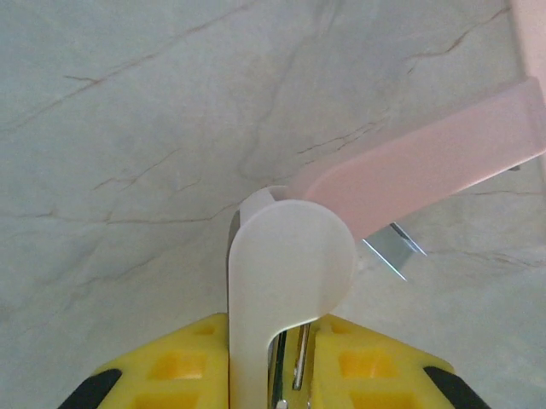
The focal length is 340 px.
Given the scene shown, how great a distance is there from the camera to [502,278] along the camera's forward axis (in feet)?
0.477

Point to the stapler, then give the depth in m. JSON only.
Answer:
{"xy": [409, 174], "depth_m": 0.071}

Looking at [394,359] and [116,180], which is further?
[116,180]

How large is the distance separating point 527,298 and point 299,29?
153mm

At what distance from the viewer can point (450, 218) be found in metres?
0.134

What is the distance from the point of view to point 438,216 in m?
0.132

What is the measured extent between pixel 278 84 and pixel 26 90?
7.1cm

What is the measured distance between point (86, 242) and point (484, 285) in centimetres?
15.5

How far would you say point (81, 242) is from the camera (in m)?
0.098

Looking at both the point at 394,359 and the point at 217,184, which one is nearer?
the point at 394,359

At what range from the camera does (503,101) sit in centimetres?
7.3

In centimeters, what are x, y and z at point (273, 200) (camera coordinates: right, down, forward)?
(0.1, -0.1, 6.6)

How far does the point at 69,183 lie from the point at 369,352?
0.294 feet

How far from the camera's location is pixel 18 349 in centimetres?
9.6

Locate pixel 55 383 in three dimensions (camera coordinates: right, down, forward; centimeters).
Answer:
(-6.4, 5.4, 10.0)

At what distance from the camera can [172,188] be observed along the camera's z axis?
103 mm

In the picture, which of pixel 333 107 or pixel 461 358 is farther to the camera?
pixel 461 358

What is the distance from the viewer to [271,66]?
10.7cm
